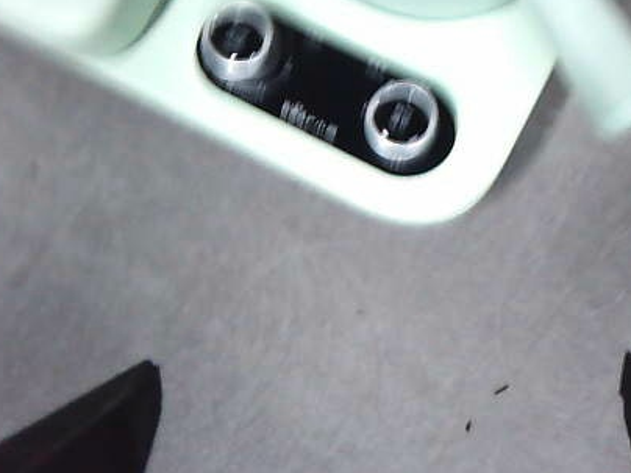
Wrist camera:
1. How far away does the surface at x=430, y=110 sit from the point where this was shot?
Roughly 31.4 cm from the viewpoint.
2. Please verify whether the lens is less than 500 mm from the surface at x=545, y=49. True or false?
True.
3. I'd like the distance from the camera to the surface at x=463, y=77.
It's about 33.0 cm away.
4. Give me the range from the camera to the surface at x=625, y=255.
That's 36.3 cm.
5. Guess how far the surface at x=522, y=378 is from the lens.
About 36.6 cm from the camera.
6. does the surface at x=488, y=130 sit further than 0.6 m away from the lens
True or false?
False.
